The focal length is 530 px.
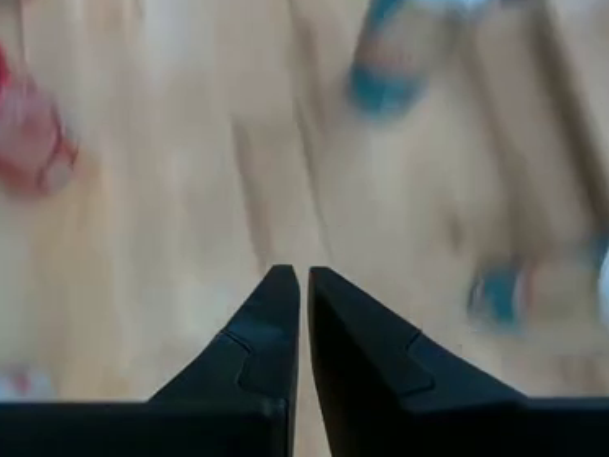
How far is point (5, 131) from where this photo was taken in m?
0.243

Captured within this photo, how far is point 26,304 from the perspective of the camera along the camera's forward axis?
31.5 centimetres

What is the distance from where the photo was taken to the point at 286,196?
33.9 cm

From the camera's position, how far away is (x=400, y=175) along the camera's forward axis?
34.6cm

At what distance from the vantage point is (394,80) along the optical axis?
11.51 inches

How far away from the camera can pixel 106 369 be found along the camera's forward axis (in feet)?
1.024

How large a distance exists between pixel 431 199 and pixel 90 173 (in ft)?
0.722

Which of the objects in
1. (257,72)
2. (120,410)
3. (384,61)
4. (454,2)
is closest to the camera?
(120,410)

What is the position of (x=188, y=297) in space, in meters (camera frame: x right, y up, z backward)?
(-0.071, -0.042, -0.323)

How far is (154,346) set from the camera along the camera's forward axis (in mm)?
316

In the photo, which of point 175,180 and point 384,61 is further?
point 175,180

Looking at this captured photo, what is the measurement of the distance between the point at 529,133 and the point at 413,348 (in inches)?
12.79

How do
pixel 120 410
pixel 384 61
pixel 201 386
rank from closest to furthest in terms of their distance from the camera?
1. pixel 120 410
2. pixel 201 386
3. pixel 384 61

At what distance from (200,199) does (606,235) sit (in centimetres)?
25.8

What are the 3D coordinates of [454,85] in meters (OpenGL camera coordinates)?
(0.100, 0.096, -0.360)

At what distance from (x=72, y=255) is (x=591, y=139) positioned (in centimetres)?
31.8

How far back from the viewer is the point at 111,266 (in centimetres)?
32.3

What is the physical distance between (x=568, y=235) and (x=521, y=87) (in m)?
0.103

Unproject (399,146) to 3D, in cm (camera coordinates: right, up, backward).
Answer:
(6.1, 5.4, -35.0)

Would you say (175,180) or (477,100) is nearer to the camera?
(175,180)

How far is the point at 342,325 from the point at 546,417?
0.141 feet

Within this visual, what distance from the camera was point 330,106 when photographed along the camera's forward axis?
1.153ft

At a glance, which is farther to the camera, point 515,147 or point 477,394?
point 515,147
